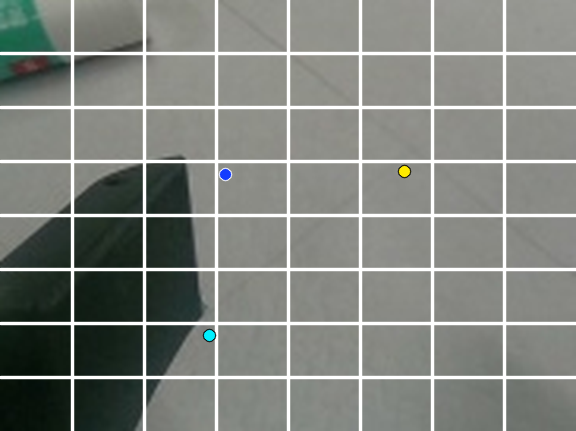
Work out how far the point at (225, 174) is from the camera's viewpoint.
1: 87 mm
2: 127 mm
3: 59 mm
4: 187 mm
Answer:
4
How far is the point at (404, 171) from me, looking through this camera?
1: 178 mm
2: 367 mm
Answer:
1
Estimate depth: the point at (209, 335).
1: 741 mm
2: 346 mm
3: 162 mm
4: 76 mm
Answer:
3
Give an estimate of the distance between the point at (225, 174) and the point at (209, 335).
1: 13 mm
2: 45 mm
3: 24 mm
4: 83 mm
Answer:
2
